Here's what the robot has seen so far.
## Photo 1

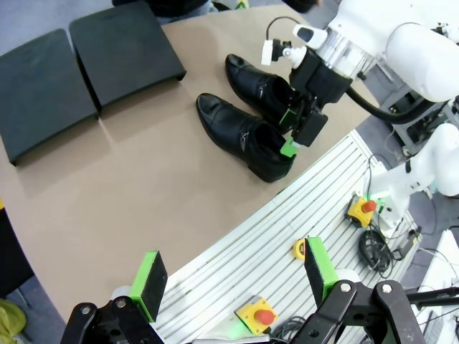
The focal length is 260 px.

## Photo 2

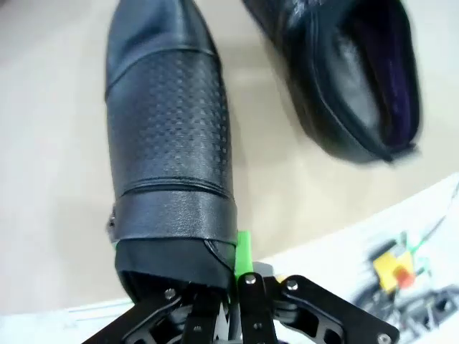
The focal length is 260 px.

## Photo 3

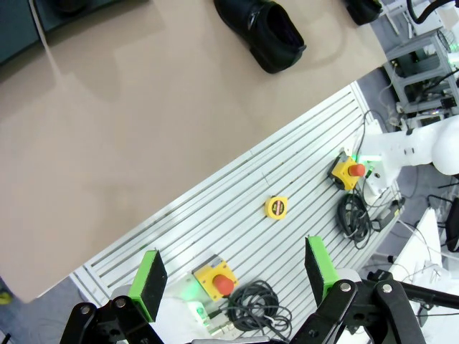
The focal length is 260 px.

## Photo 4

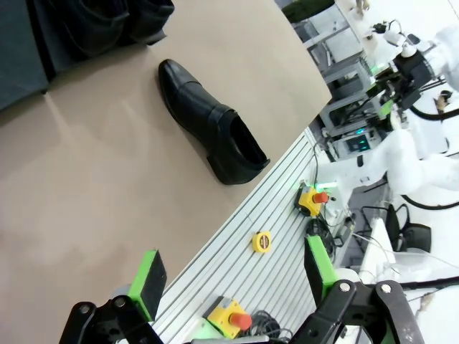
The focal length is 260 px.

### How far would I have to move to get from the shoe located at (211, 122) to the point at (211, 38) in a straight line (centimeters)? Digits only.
29.0

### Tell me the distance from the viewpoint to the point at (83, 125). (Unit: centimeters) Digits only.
35.0

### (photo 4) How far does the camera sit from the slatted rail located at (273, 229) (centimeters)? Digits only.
77.9

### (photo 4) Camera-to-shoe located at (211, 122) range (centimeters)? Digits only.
42.2

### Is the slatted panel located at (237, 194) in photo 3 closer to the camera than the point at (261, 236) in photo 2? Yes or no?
No

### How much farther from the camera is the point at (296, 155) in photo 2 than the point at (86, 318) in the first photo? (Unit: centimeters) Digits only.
14.9

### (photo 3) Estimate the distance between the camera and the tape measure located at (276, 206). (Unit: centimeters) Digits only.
65.9

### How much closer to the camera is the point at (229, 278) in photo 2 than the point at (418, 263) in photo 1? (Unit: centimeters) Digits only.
175.4

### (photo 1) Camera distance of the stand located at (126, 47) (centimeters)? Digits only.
50.8

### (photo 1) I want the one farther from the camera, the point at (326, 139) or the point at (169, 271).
point at (326, 139)

